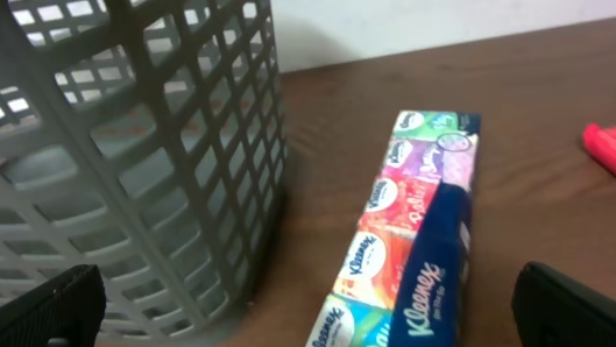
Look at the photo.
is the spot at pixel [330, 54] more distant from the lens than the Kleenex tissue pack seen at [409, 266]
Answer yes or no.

Yes

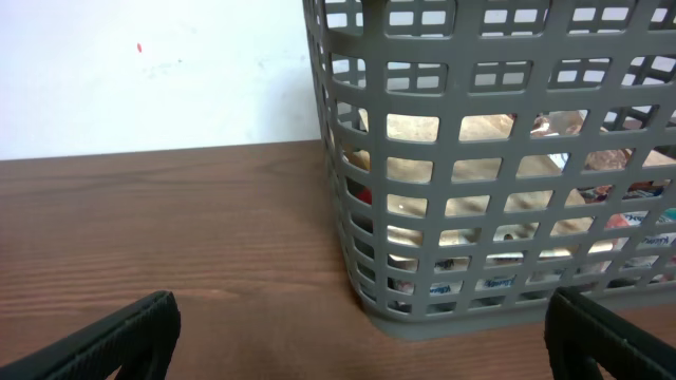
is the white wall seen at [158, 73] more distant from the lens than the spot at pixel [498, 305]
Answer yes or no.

Yes

